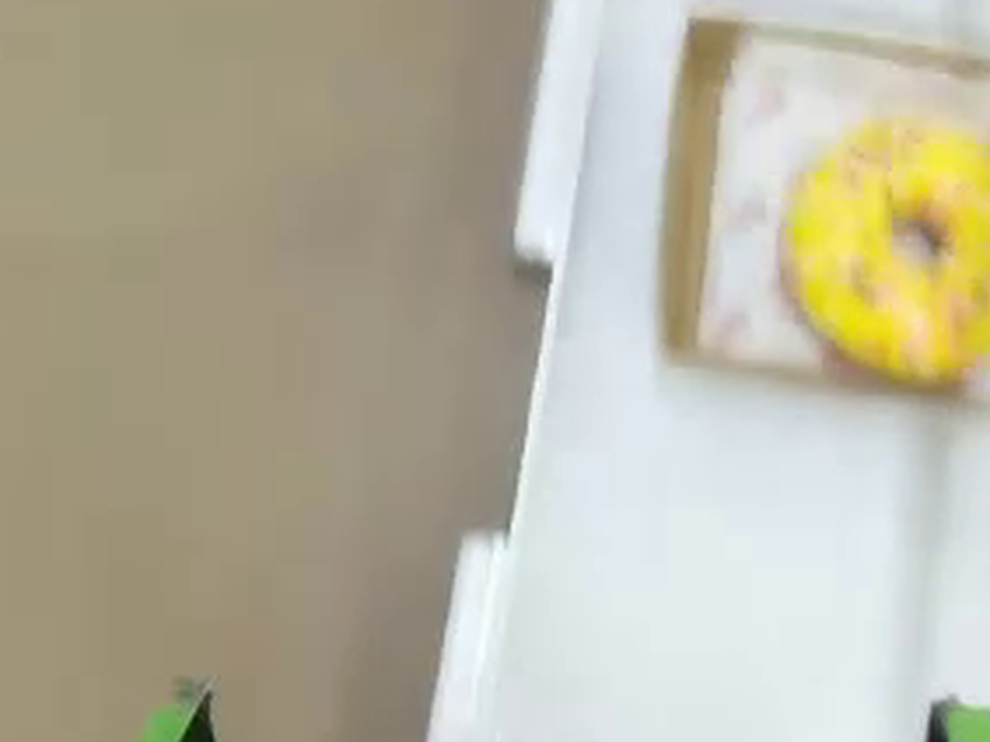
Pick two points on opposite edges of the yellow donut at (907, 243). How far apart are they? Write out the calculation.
True size ≈ 9.1 cm
Edge pixels: (838, 143), (981, 359)
Apparent size = √((981 − 838)² + (359 − 143)²) = 259 px
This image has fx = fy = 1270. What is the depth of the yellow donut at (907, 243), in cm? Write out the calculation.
Depth = focal length × true size ÷ apparent size = 1270 × 9.1 ÷ 259 = 44.6 cm
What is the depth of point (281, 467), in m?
0.44
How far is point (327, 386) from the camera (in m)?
0.45
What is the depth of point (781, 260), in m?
0.45
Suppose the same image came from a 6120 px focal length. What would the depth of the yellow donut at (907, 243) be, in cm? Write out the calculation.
Depth = focal length × true size ÷ apparent size = 6120 × 9.1 ÷ 259 = 215.0 cm
